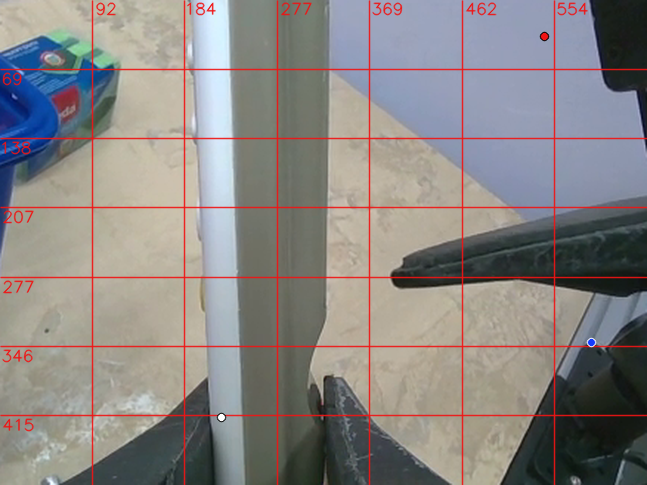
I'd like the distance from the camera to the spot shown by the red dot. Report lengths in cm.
69cm
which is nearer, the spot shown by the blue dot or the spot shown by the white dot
the spot shown by the white dot
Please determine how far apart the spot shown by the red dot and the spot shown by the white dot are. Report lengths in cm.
71cm
